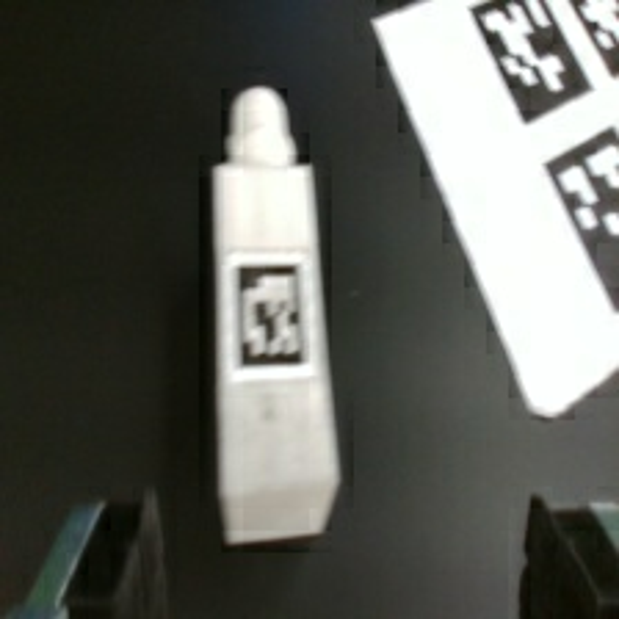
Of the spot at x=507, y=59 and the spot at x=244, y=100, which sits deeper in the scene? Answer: spot at x=507, y=59
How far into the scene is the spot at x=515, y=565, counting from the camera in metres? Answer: 0.149
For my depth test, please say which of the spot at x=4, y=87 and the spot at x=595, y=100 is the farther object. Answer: spot at x=595, y=100
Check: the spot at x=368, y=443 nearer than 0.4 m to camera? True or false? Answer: true
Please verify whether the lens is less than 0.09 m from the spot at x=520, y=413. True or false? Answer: false
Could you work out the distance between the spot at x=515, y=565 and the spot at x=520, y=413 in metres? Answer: 0.033
